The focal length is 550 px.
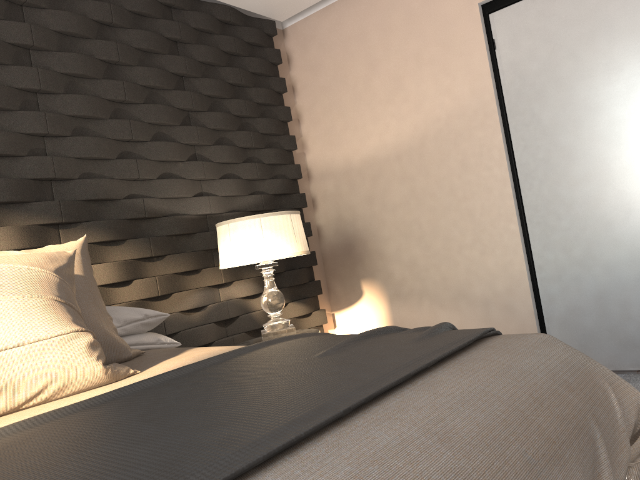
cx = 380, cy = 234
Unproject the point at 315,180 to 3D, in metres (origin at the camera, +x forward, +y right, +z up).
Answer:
(3.88, -0.46, 0.38)

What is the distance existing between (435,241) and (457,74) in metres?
0.99

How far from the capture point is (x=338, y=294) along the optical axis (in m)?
3.85

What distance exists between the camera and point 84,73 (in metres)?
2.60

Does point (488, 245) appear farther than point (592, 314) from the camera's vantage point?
Yes

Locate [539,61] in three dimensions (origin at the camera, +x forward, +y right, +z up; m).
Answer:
(2.95, 0.86, 0.93)

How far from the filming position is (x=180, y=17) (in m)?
3.16

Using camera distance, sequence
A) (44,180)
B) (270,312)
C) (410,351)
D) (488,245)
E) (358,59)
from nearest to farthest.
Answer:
1. (410,351)
2. (44,180)
3. (270,312)
4. (488,245)
5. (358,59)

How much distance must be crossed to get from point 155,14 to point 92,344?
222 centimetres

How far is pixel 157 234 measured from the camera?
2.82 m

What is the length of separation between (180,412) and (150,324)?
1.38 m

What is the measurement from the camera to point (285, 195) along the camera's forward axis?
3.62m

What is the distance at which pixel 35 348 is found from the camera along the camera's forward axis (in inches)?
51.0

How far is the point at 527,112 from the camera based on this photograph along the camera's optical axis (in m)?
3.01

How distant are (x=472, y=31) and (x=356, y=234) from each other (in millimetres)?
1467

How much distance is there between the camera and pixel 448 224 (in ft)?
10.8

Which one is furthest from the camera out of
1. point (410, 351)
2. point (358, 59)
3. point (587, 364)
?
point (358, 59)

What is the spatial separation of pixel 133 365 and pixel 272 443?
3.73 feet

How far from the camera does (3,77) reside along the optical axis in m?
2.34

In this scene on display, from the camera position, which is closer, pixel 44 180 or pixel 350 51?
pixel 44 180

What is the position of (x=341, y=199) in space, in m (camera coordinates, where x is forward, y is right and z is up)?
(3.76, -0.27, 0.24)

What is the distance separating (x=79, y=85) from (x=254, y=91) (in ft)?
3.66

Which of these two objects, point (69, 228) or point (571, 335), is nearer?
point (69, 228)
